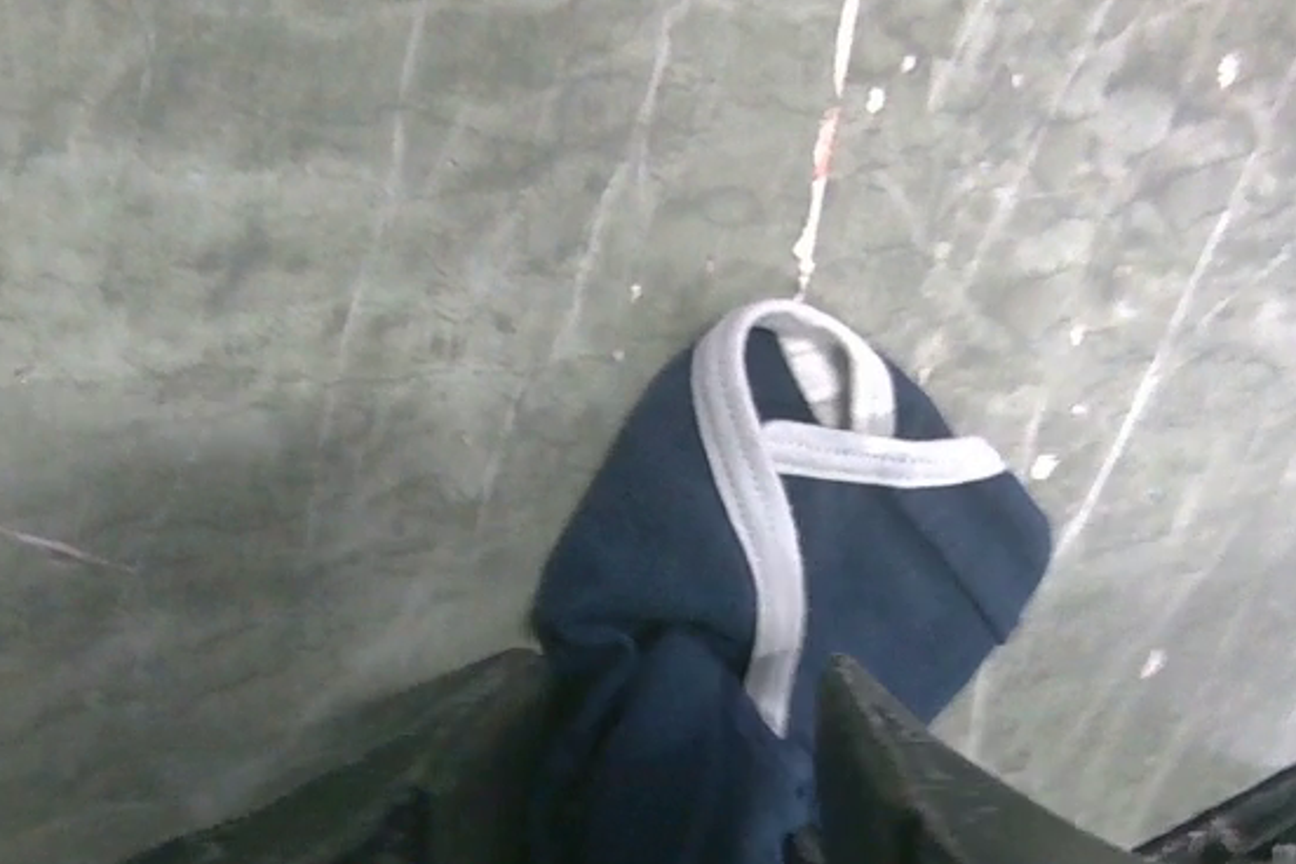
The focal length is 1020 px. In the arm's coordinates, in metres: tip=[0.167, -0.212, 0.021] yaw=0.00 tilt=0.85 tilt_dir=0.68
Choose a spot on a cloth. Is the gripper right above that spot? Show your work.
Cloth: at (797, 531)
Spot straight below the gripper: (674, 667)
Gap right in the picture ≈ 0.031 m
Gap up in the picture ≈ 0.012 m
Picture right, in the arm's axes = (cos(yaw), sin(yaw)) = (cos(0.00), sin(0.00)) = (1.000, 0.000)
Picture up, in the arm's axes = (-sin(yaw), cos(yaw)) = (0.000, 1.000)
Move = gap right × picture right + gap up × picture up = 0.031 × (1.000, 0.000) + 0.012 × (0.000, 1.000) = (0.031, 0.012) m
Target = tip + move = (0.167, -0.212) + (0.031, 0.012) = (0.198, -0.200) m
Length of the move = √(0.031² + 0.012²) = 0.033 m
Lined up (within 0.02 m)? 0.033 ≥ 0.02, so no
